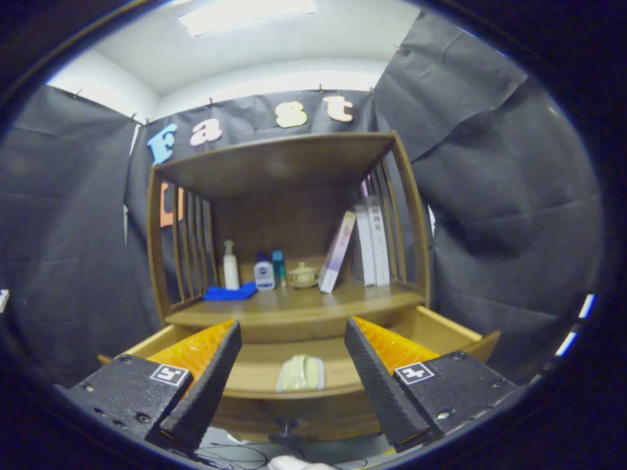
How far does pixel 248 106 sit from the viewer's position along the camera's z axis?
3.882ft

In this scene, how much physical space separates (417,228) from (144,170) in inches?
60.11

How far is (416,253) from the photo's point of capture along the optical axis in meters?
0.383

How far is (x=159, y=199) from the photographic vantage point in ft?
1.275

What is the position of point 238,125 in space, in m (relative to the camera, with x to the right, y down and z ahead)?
(-0.480, -0.838, 1.146)

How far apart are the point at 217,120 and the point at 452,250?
170.2 cm

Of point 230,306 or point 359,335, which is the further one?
point 230,306

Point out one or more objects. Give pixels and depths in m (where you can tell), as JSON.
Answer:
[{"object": "blue cloth", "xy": [224, 294], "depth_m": 0.534}, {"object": "drawer", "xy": [460, 329], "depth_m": 0.232}, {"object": "small lidded pot", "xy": [302, 276], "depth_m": 0.617}, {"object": "wooden cabinet", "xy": [289, 170], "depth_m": 0.534}, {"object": "countertop", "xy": [289, 306], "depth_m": 0.449}, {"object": "knob", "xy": [287, 426]}]

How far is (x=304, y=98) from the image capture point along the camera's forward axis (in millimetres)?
1212

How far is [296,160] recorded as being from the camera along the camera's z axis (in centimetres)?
47.3

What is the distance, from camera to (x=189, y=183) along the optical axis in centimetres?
48.7

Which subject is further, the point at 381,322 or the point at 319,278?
the point at 319,278

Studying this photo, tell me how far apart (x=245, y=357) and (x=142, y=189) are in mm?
1279

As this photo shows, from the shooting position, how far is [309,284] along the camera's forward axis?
62.0 cm

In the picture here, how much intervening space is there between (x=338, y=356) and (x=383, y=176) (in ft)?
1.582

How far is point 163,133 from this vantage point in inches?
41.87

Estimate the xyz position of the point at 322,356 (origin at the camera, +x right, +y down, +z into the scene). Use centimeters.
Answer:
(2.2, 26.4, 33.7)

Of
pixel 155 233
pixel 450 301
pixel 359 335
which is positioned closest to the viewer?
pixel 359 335
